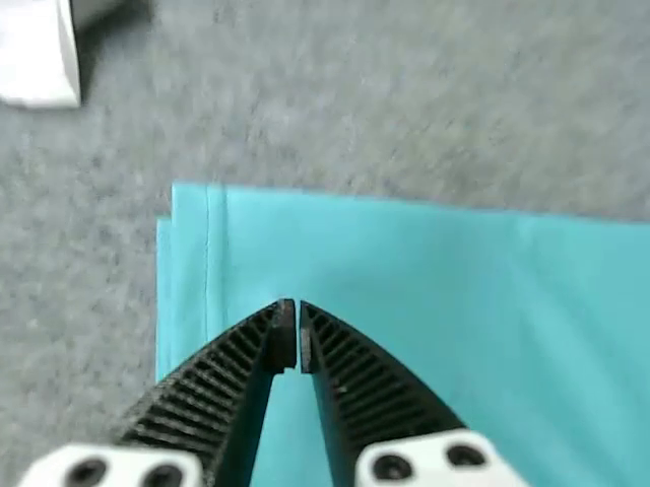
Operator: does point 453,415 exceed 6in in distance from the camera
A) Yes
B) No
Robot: B)
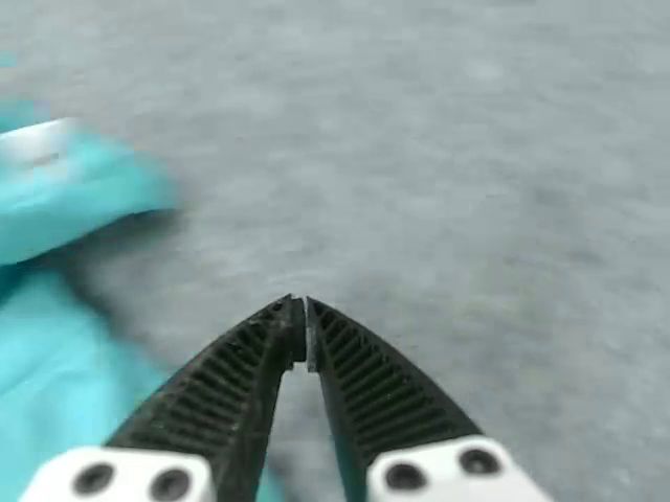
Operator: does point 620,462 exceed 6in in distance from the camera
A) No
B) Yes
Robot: B)
